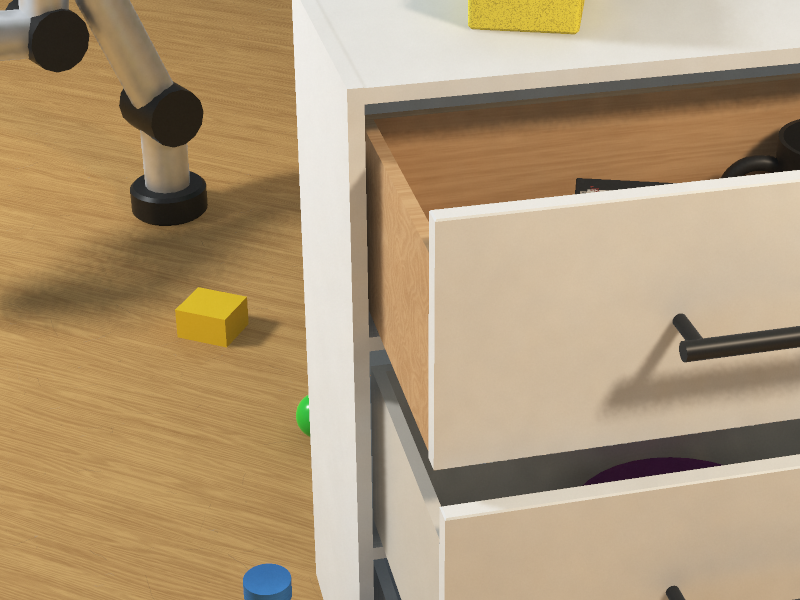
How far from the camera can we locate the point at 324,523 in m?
1.186

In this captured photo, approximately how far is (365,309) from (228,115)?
47.16 inches

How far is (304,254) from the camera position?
3.671 feet

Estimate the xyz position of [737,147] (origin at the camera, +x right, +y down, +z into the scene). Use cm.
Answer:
(21.6, -9.7, 100.1)

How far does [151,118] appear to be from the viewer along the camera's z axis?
5.709 feet

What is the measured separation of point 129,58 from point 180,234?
0.698 feet

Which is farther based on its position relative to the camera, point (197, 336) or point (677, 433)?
point (197, 336)

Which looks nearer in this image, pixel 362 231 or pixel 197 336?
pixel 362 231

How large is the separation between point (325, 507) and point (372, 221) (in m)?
0.313

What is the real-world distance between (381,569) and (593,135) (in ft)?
1.092

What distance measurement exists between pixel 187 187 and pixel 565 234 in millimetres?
1100

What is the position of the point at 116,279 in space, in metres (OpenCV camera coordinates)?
(-0.308, -0.022, 1.705)

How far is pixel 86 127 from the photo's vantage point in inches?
81.19

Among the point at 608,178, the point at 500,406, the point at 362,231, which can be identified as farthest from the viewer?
the point at 608,178

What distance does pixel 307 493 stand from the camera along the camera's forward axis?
1370mm

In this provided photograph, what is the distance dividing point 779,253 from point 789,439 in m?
0.320

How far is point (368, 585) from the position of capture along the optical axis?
3.437 ft

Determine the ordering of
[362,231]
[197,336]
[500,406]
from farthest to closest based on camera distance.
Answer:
[197,336] → [362,231] → [500,406]

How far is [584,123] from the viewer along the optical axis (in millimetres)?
968

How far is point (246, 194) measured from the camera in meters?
1.885

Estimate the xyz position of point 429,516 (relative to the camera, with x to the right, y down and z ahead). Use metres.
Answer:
(0.016, 0.120, 0.867)

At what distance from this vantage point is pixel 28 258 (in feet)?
5.736

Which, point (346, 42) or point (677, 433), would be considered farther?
point (346, 42)
